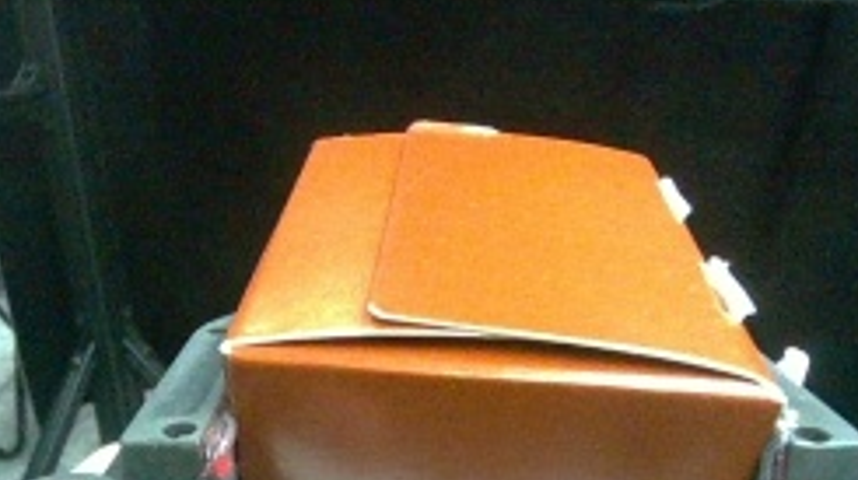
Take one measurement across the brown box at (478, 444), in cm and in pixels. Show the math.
Physical size ≈ 5.4 cm
Edge pixels: (243, 444), (765, 444)
Size in the image = 765 - 243 = 522 px
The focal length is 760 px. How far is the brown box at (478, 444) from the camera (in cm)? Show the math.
Distance from the camera = focal length * physical size / size in the image = 760 * 5.4 / 522 = 7.9 cm
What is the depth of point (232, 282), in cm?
145.2
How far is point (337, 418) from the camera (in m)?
0.078
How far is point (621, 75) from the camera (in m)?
1.069
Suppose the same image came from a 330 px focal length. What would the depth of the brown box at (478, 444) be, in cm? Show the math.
Distance from the camera = focal length * physical size / size in the image = 330 * 5.4 / 522 = 3.4 cm
